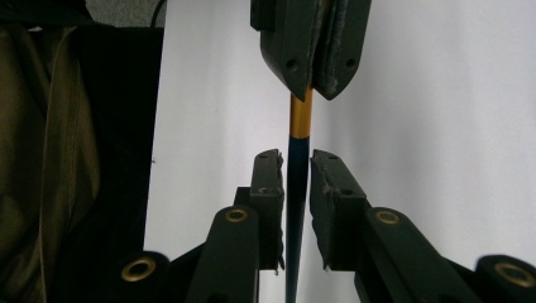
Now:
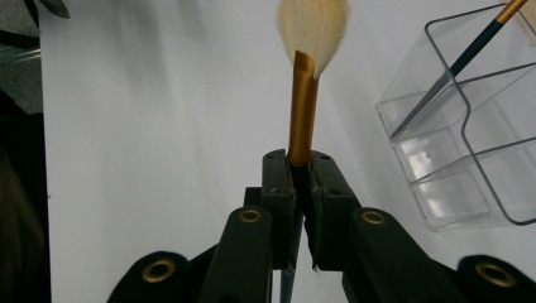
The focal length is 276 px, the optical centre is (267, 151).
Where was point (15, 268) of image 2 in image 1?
[69, 209]
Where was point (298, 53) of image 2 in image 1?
out of view
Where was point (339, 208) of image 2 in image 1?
on the gripper
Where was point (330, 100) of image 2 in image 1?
[533, 157]
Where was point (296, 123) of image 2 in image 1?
moved
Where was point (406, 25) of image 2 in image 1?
out of view
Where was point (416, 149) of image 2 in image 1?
out of view
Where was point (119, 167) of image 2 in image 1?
[249, 153]
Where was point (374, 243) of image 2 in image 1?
on the gripper
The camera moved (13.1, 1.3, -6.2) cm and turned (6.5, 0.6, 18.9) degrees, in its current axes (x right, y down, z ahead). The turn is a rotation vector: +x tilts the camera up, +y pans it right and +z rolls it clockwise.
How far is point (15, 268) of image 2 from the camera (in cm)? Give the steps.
Same point in image 1: (69, 209)
Lens distortion: small
Without the rotation = (69, 209) rotated by (-6.5, -0.6, -18.9) degrees = (92, 308)
Disparity in x = 92 − 15 = 77 px
Pixels from centre = 92 − 267 = -175 px
Depth = (focal length × move right − pixels from centre × move ahead) / disparity = (276 × 13.1 − (-175) × (-6.2)) / 77 = (3615.6 − 1085) / 77 = 2530.6 / 77 = 32.9 cm
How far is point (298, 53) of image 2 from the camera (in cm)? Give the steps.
Same point in image 1: out of view, so can't triangulate
Depth by eye ≈ 8.3 cm
